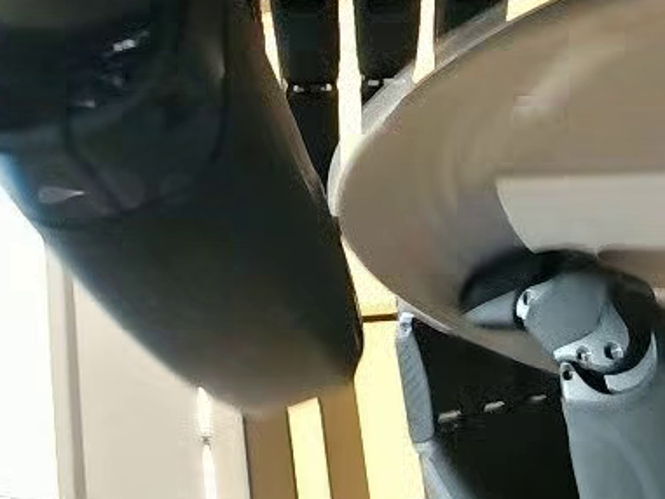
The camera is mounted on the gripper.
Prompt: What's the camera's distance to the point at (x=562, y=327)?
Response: Somewhere near 13.4 centimetres.

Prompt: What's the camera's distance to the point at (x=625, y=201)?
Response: Somewhere near 11.6 centimetres.

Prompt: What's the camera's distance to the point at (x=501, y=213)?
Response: Somewhere near 12.8 centimetres.

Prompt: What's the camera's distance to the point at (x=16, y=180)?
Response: Somewhere near 5.0 centimetres.

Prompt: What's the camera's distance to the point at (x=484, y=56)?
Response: Somewhere near 8.5 centimetres.

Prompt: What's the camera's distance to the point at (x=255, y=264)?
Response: Somewhere near 6.3 centimetres.

